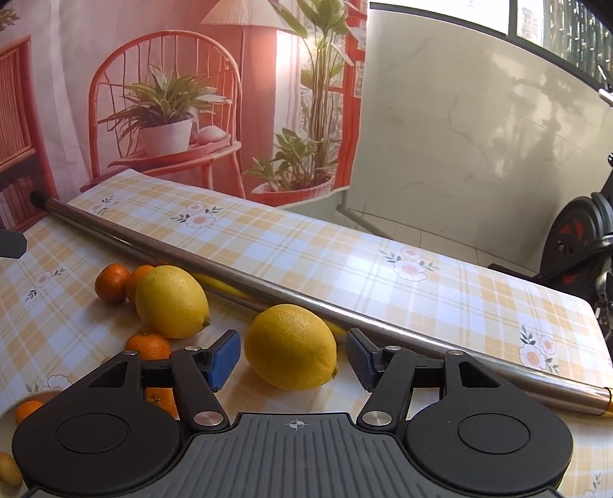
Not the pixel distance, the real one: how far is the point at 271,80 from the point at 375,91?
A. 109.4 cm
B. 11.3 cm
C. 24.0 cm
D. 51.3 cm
D.
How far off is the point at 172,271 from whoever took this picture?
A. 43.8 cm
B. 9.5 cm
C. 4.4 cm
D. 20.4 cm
D.
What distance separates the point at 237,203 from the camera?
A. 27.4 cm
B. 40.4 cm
B.
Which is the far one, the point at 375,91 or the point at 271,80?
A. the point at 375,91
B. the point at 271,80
A.
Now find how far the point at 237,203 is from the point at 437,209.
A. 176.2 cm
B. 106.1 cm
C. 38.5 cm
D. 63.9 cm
B.
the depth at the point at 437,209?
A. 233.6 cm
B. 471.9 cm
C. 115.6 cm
C.
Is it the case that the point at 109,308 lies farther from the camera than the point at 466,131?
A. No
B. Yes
A.
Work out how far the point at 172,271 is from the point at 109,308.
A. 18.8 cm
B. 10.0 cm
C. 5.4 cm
B.
